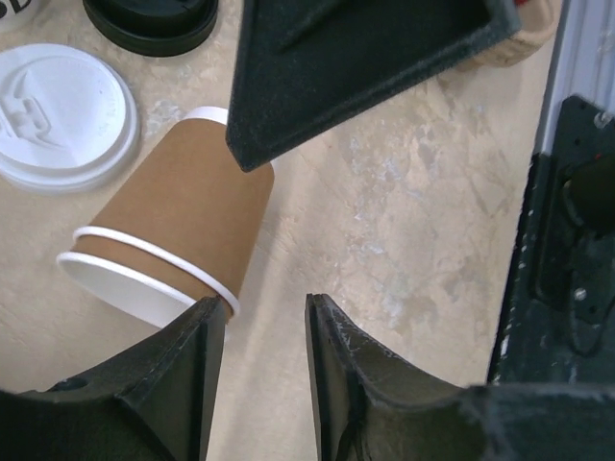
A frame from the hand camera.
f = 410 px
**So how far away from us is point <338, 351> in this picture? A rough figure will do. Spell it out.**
Nine centimetres

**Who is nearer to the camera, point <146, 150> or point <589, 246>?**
Point <146, 150>

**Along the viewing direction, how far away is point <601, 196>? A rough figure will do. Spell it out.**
Thirty-two centimetres

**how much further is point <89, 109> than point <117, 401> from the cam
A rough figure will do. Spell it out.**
Eighteen centimetres

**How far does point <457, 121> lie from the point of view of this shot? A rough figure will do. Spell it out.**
Thirty-five centimetres

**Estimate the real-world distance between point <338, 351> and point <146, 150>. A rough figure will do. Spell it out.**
Twenty-one centimetres

